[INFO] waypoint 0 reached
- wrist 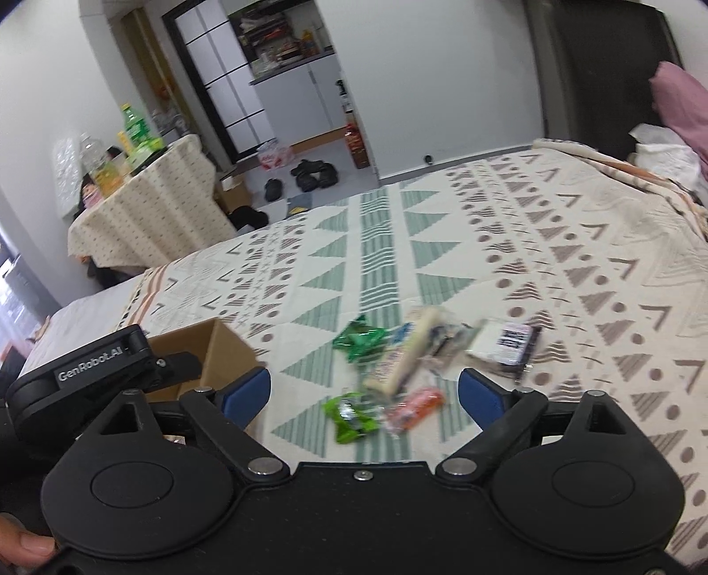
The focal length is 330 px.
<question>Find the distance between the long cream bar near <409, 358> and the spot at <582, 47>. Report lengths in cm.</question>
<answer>68.0</answer>
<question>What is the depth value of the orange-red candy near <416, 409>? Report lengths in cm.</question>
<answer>28.2</answer>
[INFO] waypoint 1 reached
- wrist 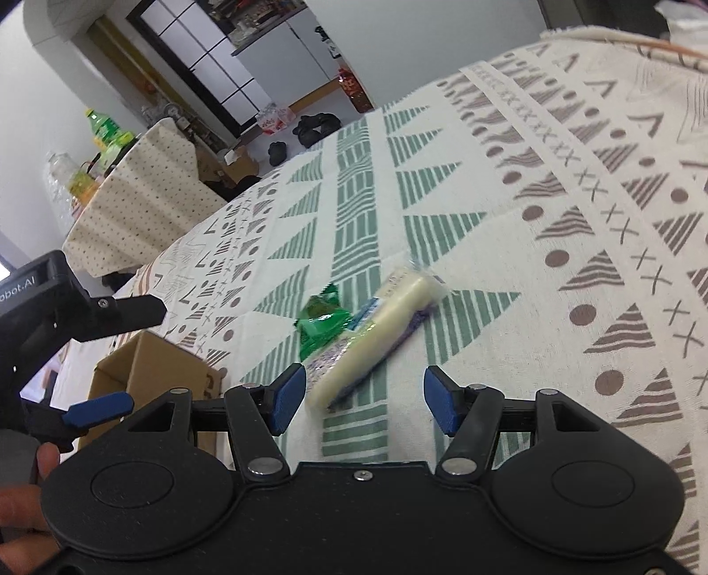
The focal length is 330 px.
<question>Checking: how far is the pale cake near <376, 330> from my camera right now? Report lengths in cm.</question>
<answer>20.6</answer>
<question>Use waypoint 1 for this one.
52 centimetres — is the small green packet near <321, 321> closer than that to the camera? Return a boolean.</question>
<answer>true</answer>
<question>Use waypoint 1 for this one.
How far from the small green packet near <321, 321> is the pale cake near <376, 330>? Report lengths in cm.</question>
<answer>5.3</answer>
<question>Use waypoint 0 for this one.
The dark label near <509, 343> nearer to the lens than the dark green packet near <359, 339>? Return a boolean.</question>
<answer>true</answer>
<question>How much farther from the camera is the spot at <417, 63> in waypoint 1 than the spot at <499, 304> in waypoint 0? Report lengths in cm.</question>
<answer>81.3</answer>
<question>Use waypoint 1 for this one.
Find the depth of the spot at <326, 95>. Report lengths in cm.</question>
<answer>222.9</answer>
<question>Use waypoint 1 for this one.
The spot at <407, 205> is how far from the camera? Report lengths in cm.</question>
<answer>30.7</answer>
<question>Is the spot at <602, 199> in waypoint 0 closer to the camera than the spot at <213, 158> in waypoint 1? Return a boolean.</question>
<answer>true</answer>
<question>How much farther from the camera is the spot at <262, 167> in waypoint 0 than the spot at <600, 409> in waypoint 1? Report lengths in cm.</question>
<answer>252.4</answer>
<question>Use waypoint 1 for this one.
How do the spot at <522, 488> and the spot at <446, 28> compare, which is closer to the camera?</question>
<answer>spot at <522, 488></answer>
